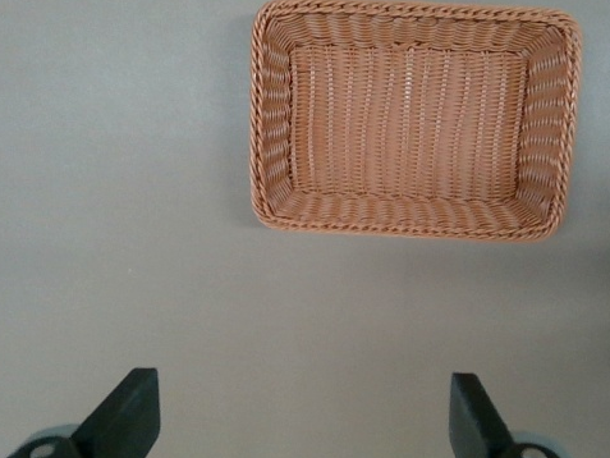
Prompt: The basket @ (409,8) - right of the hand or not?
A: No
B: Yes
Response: B: Yes

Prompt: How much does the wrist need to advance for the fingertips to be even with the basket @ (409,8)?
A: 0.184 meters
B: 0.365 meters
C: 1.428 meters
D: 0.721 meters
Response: B: 0.365 meters

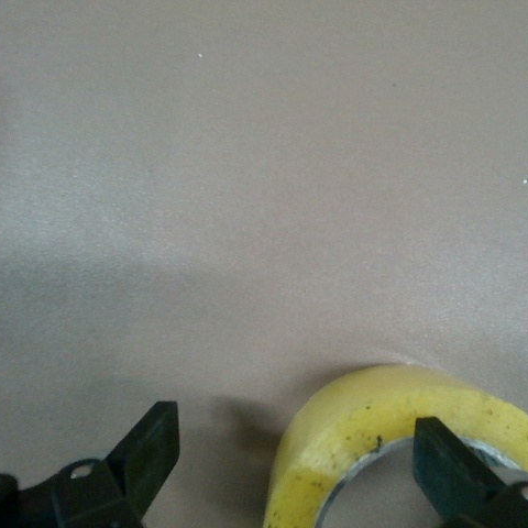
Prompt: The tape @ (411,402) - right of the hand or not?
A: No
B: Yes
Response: B: Yes

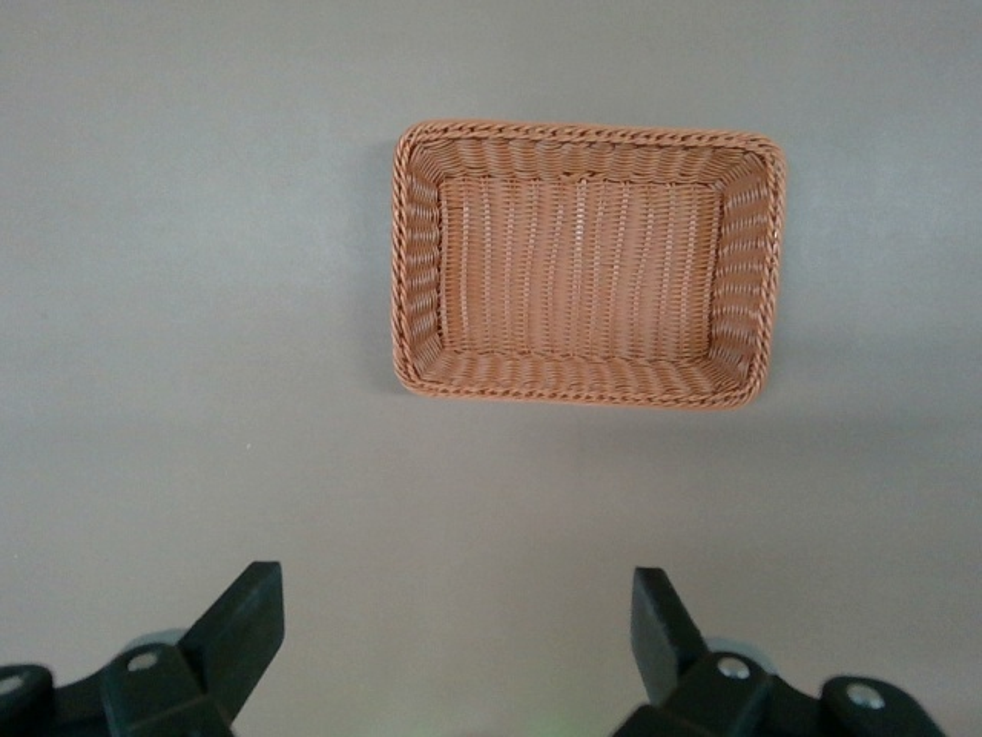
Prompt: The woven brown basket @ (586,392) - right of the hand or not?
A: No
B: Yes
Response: B: Yes

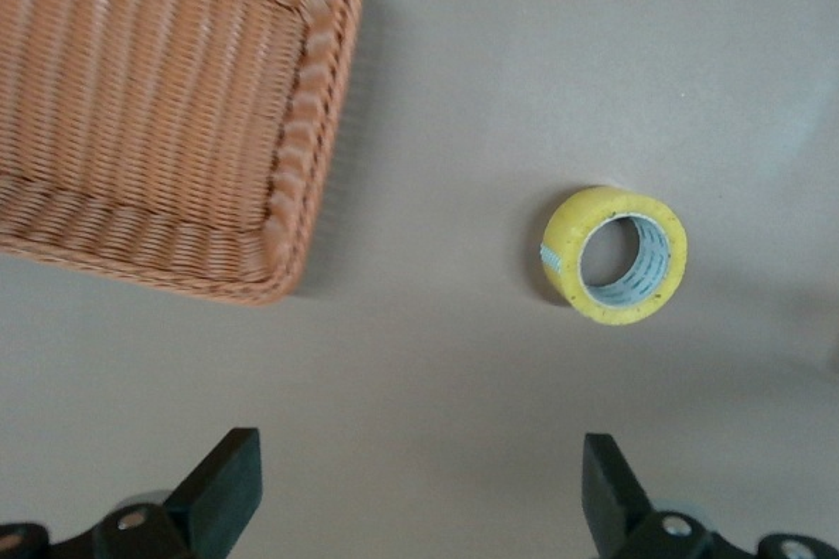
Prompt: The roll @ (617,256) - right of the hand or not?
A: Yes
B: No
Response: A: Yes

